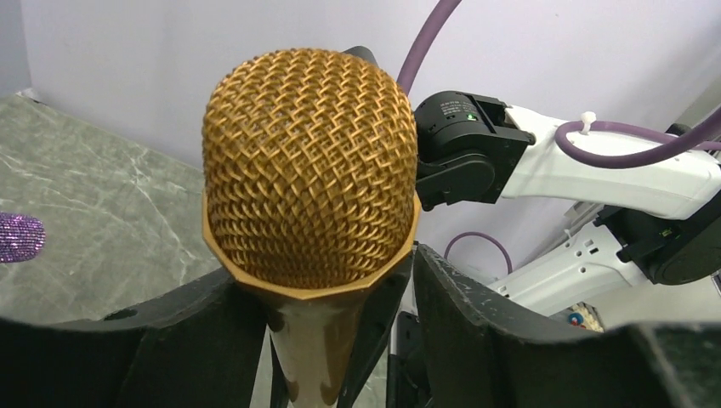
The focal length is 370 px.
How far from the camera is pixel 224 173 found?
8.0cm

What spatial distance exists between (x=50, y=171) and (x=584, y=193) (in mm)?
672

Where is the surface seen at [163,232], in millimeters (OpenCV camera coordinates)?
(-288, 38, 536)

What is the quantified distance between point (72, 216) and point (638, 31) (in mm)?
827

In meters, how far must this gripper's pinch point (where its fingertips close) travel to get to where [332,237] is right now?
0.068

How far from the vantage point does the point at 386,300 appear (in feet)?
0.644

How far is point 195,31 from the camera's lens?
553mm

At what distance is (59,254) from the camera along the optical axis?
1.474 ft

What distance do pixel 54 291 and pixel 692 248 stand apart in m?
0.653

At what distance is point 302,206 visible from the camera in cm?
7.7

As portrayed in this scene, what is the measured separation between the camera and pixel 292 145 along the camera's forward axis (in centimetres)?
7.6

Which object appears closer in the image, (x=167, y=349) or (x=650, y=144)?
(x=167, y=349)

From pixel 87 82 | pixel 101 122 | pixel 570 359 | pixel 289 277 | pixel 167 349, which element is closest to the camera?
pixel 570 359

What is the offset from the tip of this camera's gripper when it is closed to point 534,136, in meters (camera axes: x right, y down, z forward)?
(0.131, -0.067, 0.111)

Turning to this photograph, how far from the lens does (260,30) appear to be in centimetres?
54.4

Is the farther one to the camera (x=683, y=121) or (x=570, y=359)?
(x=683, y=121)

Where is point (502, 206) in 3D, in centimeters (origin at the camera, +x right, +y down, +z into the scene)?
(27.4, 0.0, 70.4)

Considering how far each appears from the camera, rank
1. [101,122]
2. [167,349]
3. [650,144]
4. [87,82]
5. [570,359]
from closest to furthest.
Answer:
[570,359] < [167,349] < [650,144] < [87,82] < [101,122]

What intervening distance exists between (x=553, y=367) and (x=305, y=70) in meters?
0.073

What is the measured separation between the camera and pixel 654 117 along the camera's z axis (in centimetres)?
58.1

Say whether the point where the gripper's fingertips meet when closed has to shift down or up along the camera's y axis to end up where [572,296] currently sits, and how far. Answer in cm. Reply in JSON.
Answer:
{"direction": "down", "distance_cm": 7.8}

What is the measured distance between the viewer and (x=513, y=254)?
30.62 inches

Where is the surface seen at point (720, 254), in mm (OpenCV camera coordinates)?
(321, 43, 323)

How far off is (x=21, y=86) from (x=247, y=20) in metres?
0.416

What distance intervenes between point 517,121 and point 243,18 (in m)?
0.445

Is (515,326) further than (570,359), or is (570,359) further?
(515,326)

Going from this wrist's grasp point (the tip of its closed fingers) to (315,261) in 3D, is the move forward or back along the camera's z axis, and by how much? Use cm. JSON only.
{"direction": "back", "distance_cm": 6.3}
